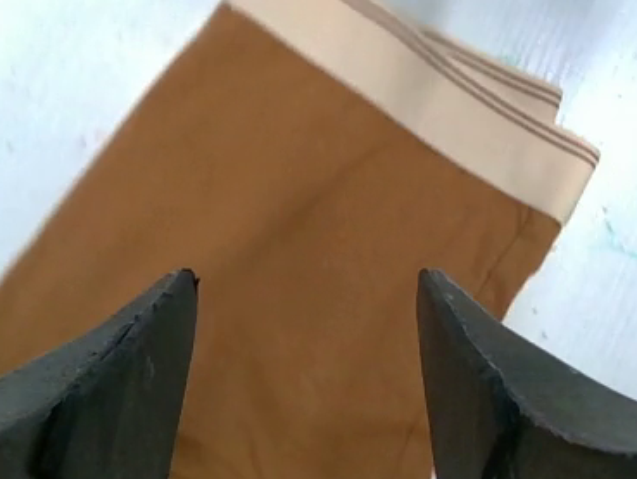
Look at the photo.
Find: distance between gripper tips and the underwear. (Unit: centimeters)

12.5 centimetres

